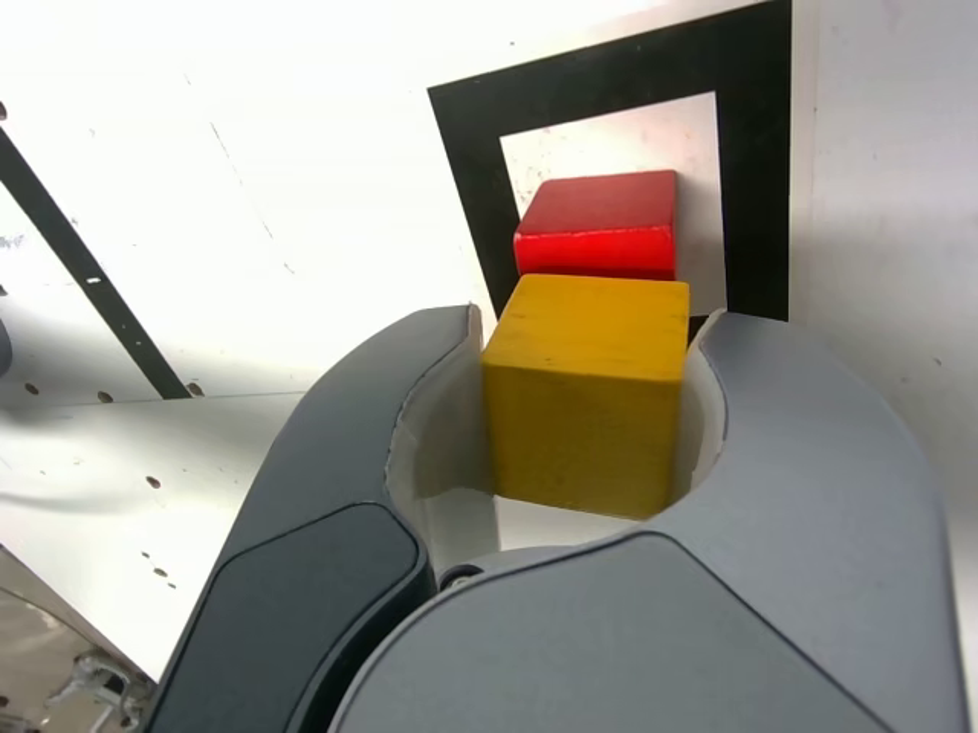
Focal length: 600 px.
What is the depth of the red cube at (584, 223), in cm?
15.8
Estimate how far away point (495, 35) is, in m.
0.163
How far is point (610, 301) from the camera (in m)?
0.131
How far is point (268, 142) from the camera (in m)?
0.200
